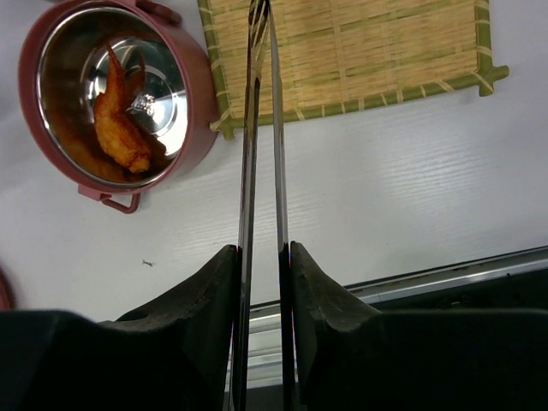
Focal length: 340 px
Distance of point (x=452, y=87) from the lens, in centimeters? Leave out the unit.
24.5

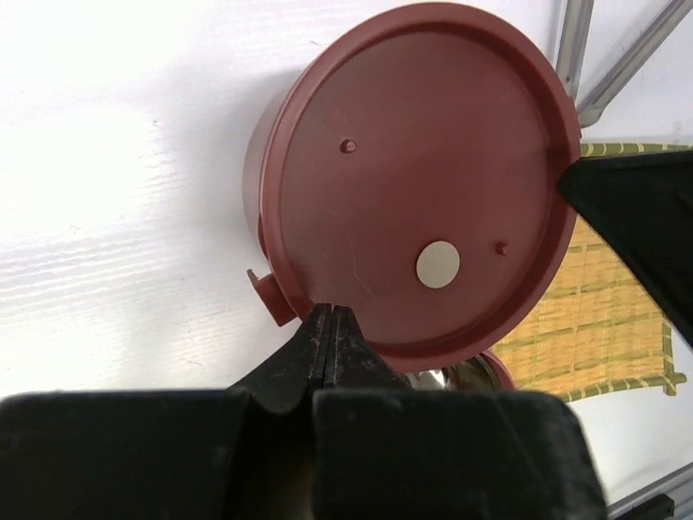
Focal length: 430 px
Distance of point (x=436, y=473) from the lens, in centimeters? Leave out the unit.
3.0

